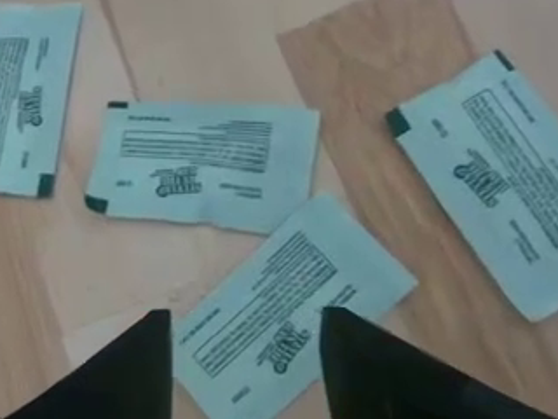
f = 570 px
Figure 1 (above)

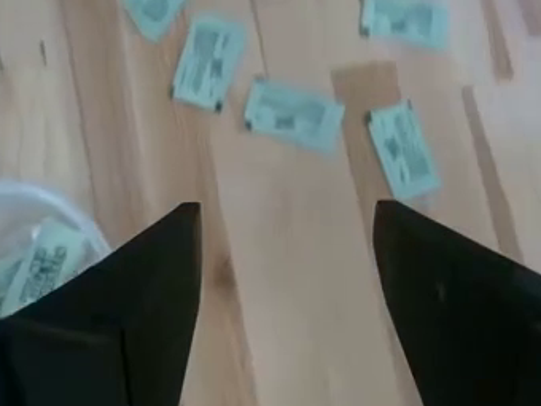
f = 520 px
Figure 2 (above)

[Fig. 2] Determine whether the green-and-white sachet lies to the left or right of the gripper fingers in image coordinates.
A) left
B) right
B)
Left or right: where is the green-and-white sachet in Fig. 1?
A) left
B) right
A)
